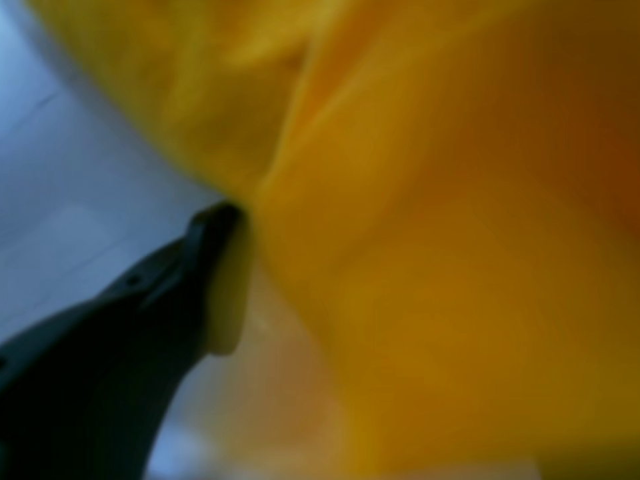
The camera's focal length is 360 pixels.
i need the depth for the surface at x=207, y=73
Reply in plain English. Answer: It's about 0.097 metres away.
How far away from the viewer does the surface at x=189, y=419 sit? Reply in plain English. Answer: Looks like 0.111 metres.
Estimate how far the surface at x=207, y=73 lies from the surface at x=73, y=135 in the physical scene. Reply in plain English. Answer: Straight line: 0.041 metres.
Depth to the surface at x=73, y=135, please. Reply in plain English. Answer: Its depth is about 0.103 metres.
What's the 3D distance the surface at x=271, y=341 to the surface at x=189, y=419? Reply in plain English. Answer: roughly 0.036 metres
